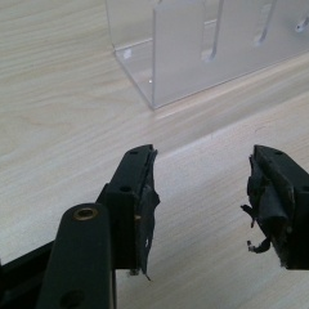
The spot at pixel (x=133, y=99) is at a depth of 18.9 centimeters.
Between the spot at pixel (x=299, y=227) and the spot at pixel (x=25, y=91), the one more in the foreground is the spot at pixel (x=299, y=227).
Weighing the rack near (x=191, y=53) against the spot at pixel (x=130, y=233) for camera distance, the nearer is the spot at pixel (x=130, y=233).
